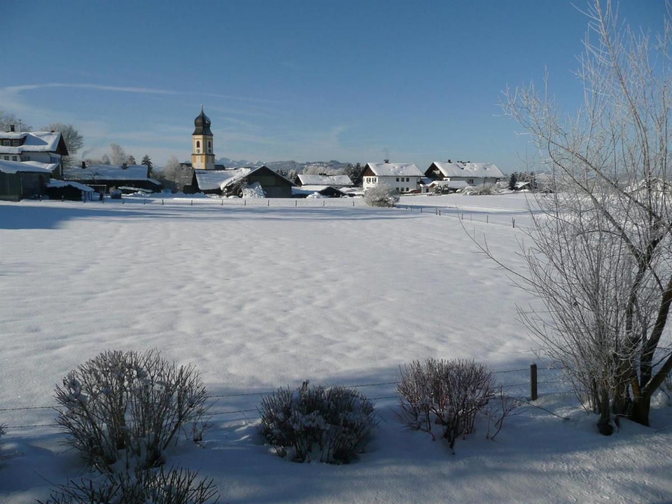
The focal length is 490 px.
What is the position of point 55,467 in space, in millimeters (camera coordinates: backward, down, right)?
(-3693, 1629, -2125)

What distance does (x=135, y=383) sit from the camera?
13.6 ft

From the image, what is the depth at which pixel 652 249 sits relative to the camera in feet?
14.2

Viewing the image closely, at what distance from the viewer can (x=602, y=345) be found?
15.0 feet

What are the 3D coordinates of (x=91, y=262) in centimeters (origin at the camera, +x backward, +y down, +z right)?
(-1362, 29, -684)

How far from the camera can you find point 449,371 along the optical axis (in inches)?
194

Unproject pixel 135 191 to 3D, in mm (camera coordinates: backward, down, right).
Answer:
(-63688, -7926, -26189)

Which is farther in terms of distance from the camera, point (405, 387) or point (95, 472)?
point (405, 387)

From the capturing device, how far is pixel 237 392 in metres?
5.73

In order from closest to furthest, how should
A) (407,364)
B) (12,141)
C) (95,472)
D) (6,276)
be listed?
(95,472)
(407,364)
(6,276)
(12,141)

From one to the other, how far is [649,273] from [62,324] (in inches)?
324

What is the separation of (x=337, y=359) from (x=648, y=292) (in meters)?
3.96

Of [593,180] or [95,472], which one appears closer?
[95,472]

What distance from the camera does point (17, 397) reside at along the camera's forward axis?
5352 millimetres

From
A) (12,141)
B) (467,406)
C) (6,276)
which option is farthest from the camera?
(12,141)

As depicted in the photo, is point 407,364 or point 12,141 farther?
point 12,141

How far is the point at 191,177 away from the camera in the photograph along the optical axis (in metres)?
70.3

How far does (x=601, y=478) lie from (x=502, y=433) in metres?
0.85

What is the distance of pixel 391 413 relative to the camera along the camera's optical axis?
5.05 m

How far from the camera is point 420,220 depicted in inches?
1233

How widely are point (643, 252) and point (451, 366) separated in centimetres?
204

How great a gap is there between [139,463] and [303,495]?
1207 millimetres

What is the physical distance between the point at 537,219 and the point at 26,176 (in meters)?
44.0
